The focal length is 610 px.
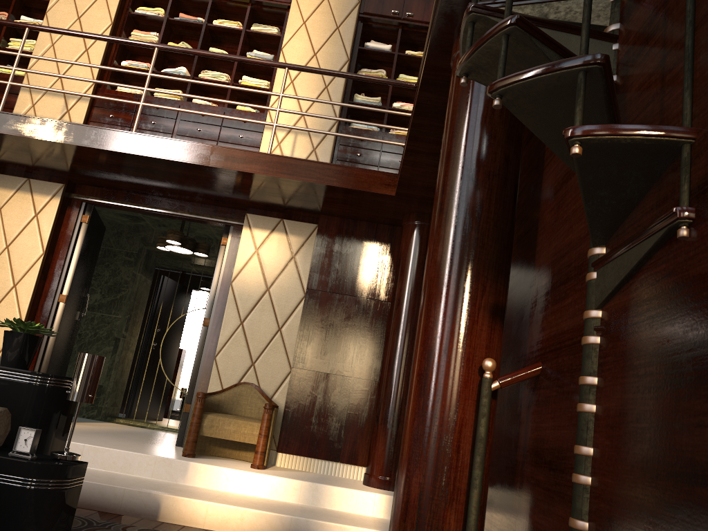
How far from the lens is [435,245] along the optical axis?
221 cm

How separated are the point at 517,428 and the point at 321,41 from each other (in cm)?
418

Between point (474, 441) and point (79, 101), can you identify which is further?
point (79, 101)

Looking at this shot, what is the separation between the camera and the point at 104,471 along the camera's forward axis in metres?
3.74

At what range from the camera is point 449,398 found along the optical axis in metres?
2.00

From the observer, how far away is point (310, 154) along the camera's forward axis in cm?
509

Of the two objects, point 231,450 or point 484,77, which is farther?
point 231,450

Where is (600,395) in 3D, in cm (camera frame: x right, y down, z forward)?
(59, 31, 146)

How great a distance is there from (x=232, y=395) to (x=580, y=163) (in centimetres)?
358

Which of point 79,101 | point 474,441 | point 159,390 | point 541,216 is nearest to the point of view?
point 474,441

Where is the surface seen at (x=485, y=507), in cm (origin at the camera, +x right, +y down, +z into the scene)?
(43, 79, 200)

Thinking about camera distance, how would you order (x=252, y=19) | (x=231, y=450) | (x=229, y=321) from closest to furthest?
1. (x=231, y=450)
2. (x=229, y=321)
3. (x=252, y=19)

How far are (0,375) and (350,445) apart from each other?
2577mm

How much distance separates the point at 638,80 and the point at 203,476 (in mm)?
3261

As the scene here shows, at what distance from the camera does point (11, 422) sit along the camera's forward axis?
238 centimetres

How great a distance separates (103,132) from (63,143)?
28 cm

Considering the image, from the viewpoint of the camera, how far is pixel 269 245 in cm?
488

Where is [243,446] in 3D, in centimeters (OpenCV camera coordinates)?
(-79, 130, 441)

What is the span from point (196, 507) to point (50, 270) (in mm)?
2624

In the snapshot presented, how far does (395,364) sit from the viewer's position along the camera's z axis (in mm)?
4213

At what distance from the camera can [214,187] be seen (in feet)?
15.2

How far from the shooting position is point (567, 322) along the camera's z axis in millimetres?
1771

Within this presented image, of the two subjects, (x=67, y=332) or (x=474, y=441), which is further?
(x=67, y=332)
